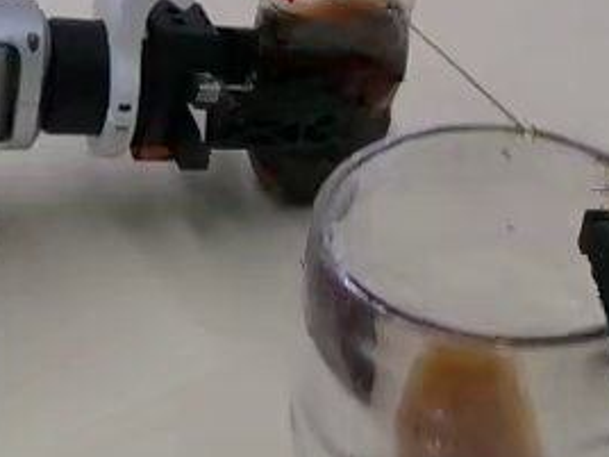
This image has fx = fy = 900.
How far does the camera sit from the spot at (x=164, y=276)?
roughly 0.362 meters

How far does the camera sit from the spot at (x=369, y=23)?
roughly 0.355 meters

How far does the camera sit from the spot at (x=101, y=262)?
roughly 0.363 meters

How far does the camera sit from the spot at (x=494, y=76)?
roughly 0.500 meters

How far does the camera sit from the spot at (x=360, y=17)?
roughly 0.353 meters

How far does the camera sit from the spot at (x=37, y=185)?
roughly 0.392 meters

